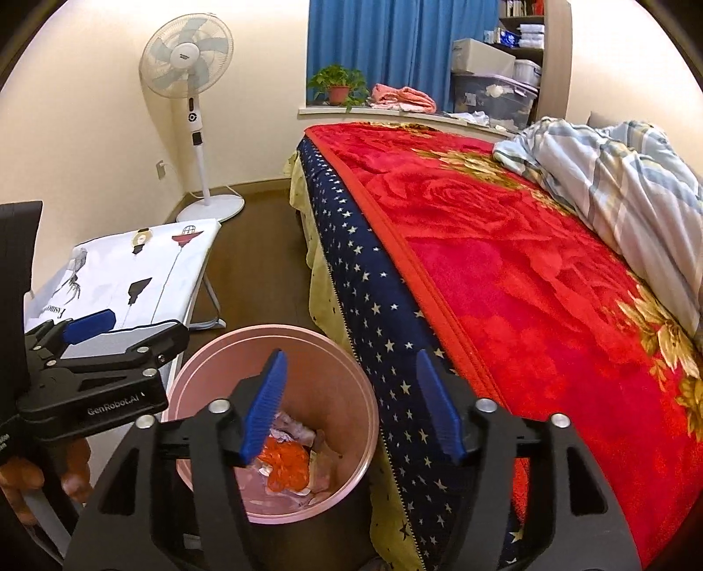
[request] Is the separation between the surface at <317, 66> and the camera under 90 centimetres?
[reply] No
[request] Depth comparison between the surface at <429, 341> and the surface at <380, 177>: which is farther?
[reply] It's the surface at <380, 177>.
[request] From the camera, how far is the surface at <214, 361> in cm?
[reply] 31.7 centimetres, roughly.
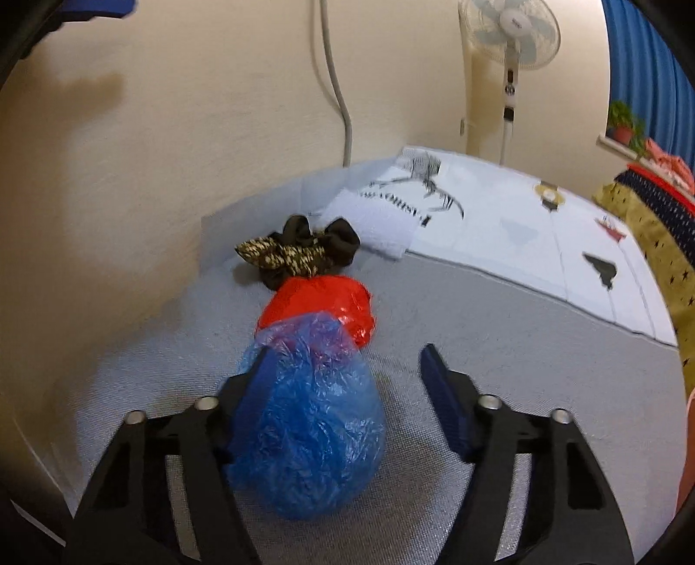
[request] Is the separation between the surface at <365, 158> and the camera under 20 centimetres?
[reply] No
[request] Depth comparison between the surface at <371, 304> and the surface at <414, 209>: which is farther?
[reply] It's the surface at <414, 209>.
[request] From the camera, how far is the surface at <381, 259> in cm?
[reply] 23.8 centimetres, roughly.
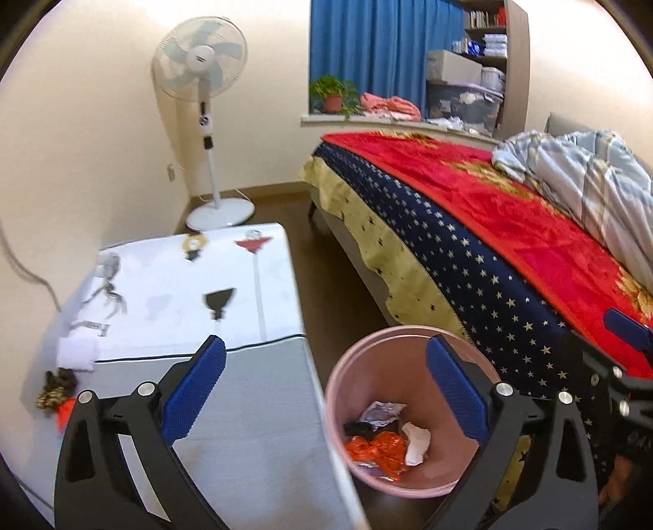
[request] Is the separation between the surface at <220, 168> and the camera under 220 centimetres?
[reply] Yes
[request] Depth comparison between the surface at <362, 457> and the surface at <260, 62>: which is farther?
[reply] It's the surface at <260, 62>.
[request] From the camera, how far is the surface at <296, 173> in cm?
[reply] 153.0 centimetres, roughly.
